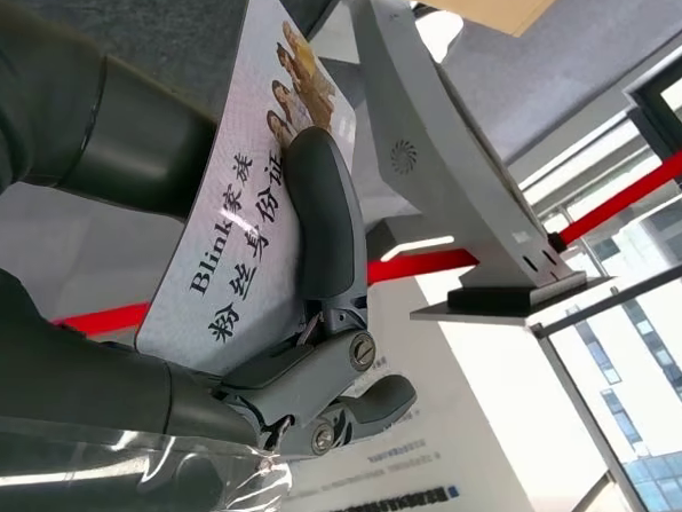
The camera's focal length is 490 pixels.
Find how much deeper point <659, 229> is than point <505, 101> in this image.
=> 0.73 m
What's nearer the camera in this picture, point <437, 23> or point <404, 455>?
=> point <437, 23>
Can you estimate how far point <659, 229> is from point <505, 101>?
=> 1.58 m
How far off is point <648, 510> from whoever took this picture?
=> 3.44 m
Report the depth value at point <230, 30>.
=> 1.37 m
